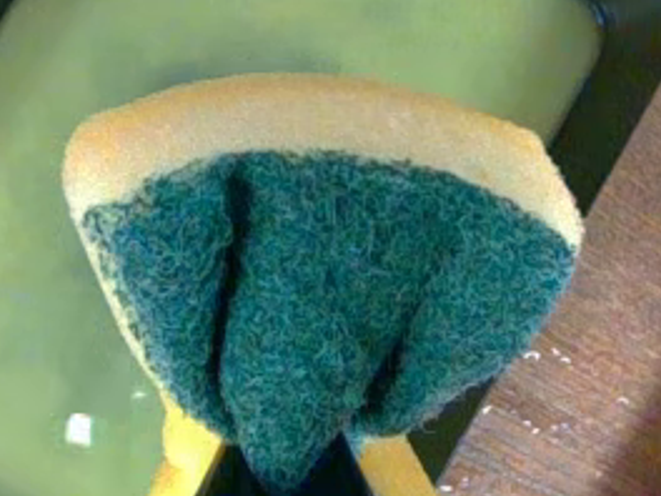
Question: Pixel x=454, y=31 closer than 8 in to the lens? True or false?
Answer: false

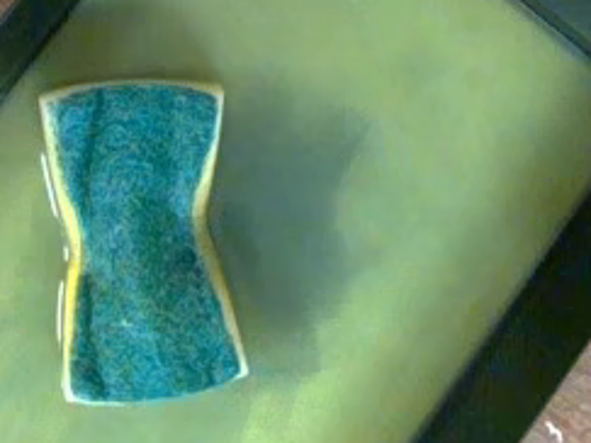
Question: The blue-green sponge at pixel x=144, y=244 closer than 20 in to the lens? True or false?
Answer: true

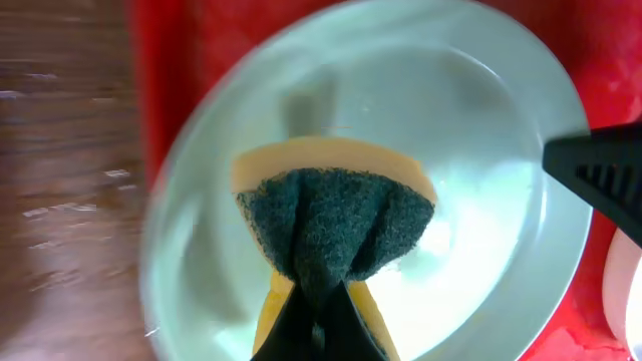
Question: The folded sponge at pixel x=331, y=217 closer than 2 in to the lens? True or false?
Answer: false

